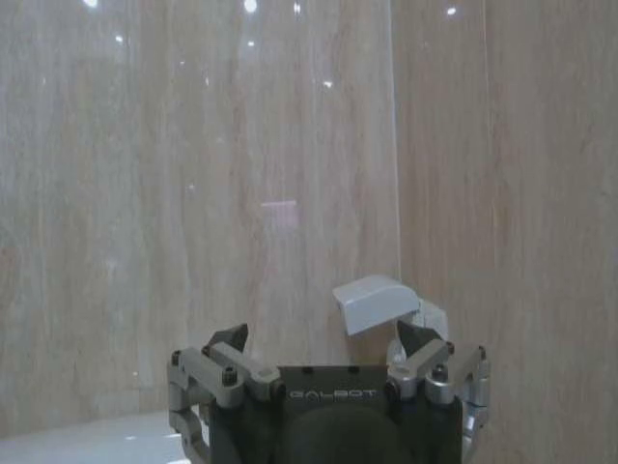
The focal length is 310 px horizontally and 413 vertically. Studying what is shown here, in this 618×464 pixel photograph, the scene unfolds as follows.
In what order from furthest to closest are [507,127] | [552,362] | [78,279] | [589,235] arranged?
1. [78,279]
2. [507,127]
3. [552,362]
4. [589,235]

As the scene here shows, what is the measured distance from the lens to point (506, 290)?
1.124 feet

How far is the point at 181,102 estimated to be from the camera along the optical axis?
0.548 m

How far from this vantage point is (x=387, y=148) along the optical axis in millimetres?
598

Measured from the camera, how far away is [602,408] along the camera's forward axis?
0.817 ft

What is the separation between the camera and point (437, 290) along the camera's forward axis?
1.565ft

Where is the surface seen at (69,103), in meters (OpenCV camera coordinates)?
(-0.415, -0.174, 0.525)

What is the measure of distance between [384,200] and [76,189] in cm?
53.8

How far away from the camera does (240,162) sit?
56.0 centimetres

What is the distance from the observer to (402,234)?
0.590 meters

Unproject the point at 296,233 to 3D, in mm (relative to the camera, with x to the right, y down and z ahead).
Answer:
(-31, -10, 572)

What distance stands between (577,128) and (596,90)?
0.023 m

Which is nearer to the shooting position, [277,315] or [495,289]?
[495,289]

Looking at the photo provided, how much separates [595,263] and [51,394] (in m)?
0.722

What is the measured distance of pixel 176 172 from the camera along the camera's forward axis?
544mm

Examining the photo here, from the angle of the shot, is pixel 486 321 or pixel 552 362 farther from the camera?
pixel 486 321

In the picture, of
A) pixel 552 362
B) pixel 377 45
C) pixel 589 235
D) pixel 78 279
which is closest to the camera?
pixel 589 235

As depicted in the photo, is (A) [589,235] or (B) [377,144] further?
(B) [377,144]

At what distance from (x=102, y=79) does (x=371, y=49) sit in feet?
1.579

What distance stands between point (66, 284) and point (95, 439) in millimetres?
211

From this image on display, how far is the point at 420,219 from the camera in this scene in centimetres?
52.4

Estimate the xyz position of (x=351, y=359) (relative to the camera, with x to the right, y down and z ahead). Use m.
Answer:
(0.068, 0.163, 0.581)

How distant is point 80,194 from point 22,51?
204mm
